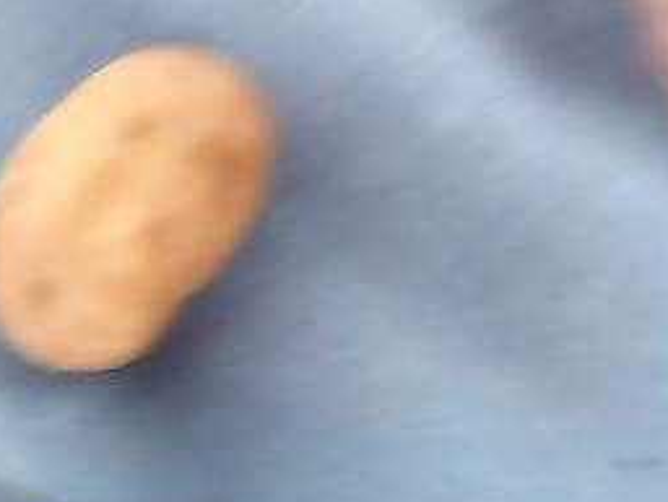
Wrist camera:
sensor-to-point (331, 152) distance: 346 millimetres
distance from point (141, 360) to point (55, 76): 97 millimetres
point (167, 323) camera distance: 340 millimetres
